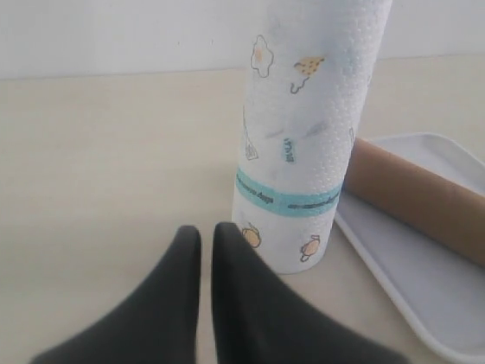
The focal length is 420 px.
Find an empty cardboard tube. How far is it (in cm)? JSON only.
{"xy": [417, 198], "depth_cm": 35.9}
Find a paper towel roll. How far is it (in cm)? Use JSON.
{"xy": [312, 129], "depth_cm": 26.8}
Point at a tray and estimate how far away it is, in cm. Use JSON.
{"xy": [417, 292], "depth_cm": 32.4}
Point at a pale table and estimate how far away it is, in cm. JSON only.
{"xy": [61, 170], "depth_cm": 45.0}
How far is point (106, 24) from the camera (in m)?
0.614
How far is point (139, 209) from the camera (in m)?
0.401
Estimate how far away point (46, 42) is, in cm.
61.3
